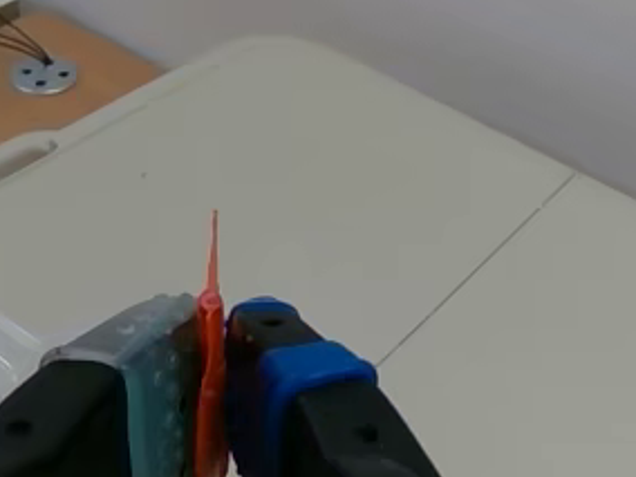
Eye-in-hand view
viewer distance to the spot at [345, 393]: 9.9 centimeters
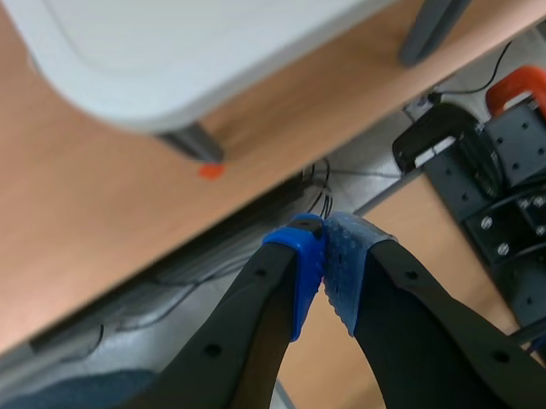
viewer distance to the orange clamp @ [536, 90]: 39.2 centimeters
